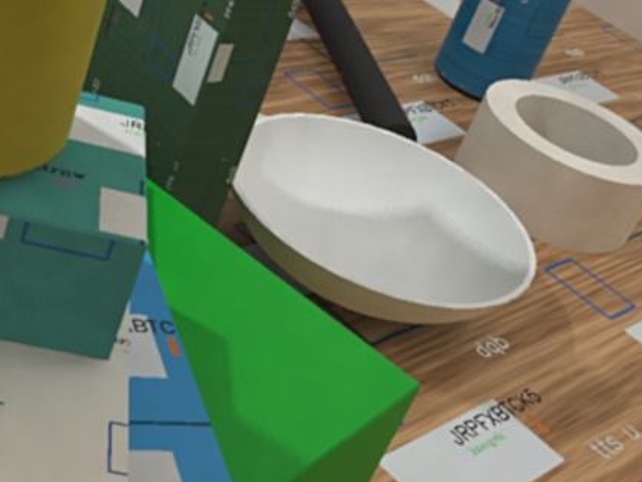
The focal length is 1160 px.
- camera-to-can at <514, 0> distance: 76.6 cm.
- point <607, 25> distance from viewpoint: 105.9 cm.
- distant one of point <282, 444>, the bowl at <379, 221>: The bowl at <379, 221>.
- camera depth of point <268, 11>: 44.2 cm.
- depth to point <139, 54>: 47.3 cm.
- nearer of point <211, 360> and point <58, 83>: Point <58, 83>.
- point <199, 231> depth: 41.8 cm.
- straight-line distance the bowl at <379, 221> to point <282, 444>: 28.3 cm.
